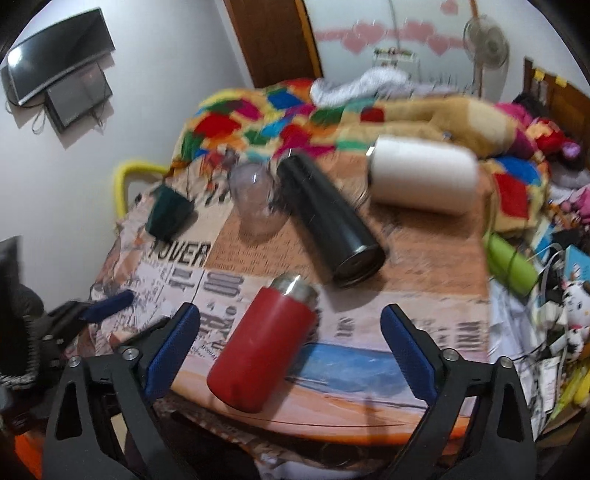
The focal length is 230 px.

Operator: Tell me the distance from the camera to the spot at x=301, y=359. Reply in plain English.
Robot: 20.4 cm or so.
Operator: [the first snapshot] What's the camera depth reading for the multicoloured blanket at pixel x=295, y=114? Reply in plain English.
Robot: The depth is 72.7 cm.
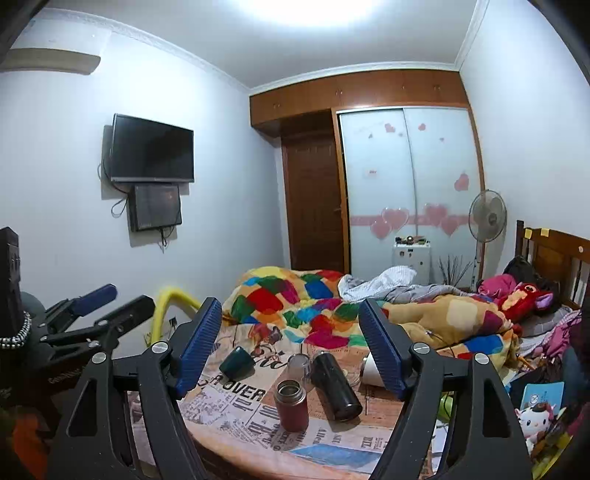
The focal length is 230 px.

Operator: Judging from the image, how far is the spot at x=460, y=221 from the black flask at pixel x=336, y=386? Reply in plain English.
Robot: Approximately 221.9 cm.
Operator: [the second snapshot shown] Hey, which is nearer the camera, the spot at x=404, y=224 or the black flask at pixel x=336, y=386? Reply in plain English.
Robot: The black flask at pixel x=336, y=386 is in front.
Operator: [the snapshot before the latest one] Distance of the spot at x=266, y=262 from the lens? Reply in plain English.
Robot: I'd estimate 28.5 cm.
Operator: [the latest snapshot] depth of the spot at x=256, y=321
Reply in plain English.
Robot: I'd say 93.7 cm.
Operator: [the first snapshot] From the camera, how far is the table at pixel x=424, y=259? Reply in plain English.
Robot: Maybe 22.5 cm.
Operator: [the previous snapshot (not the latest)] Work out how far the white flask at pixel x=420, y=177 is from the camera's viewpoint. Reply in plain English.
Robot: Depth: 21.5 cm.
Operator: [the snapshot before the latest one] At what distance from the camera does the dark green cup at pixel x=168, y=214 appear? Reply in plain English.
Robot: Somewhere near 34.4 cm.
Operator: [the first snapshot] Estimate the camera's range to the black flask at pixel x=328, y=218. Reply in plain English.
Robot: Depth: 22.1 cm.
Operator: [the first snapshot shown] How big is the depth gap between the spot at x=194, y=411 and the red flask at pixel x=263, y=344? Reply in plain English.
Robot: My estimate is 12.5 cm.
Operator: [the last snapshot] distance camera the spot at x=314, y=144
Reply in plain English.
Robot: About 295.8 cm from the camera.
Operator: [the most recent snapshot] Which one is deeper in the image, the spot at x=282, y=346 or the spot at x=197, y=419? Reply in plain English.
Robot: The spot at x=282, y=346, by depth.
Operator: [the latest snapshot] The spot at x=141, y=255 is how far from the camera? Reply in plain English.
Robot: The camera is 128.6 cm from the spot at x=141, y=255.
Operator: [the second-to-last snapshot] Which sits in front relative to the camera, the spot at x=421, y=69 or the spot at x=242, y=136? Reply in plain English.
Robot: The spot at x=242, y=136 is closer to the camera.
